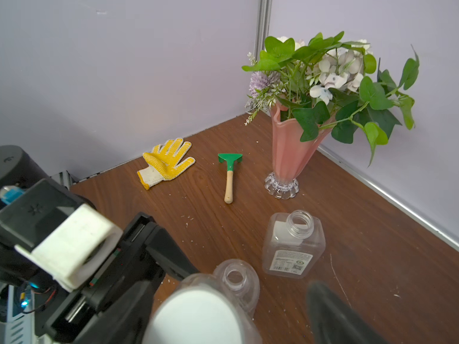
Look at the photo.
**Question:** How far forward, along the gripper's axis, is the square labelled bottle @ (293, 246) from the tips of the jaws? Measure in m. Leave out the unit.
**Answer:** 0.182

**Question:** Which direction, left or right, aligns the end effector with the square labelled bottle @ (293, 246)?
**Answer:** right

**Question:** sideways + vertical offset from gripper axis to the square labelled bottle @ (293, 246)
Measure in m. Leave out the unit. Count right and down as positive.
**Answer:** 0.115, 0.146

